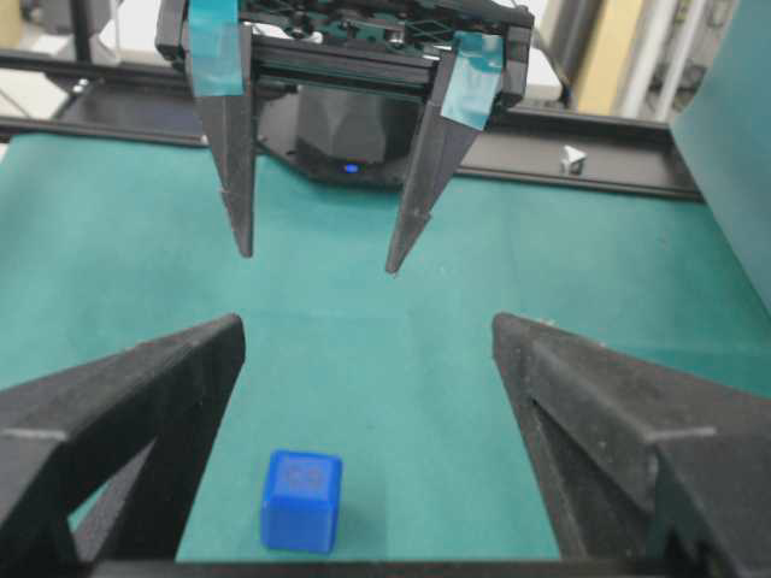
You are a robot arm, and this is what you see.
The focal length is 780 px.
What gripper opening do I need for the block?
a: 4cm
b: 5cm
a
